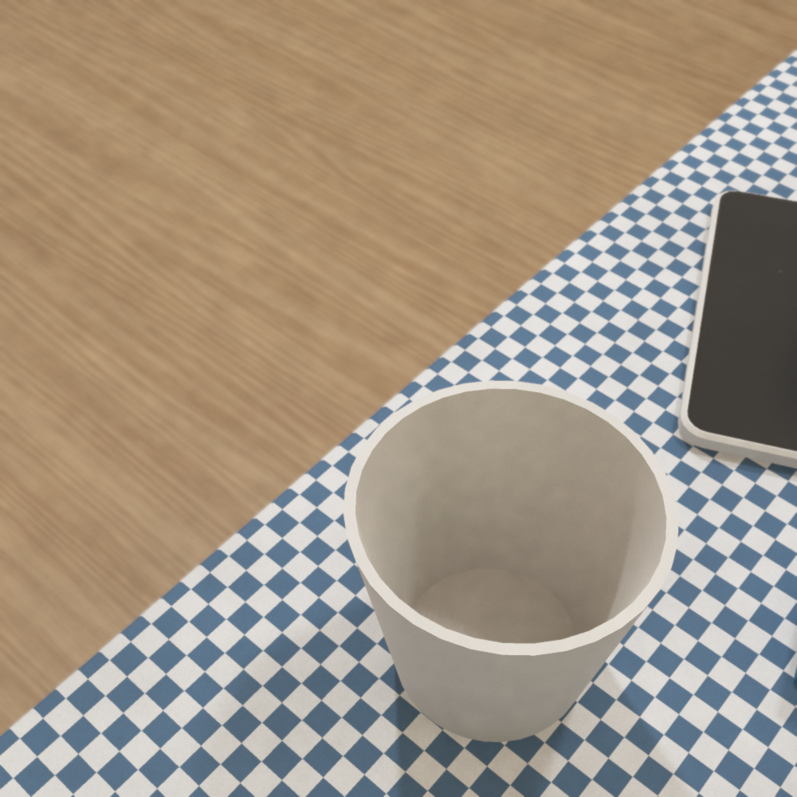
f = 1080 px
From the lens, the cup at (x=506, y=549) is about 34.5 centimeters away.
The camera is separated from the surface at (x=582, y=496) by 31.6 centimeters.
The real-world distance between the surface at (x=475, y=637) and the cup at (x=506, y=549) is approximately 3.0 centimeters.
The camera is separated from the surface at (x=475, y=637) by 33.5 centimeters.
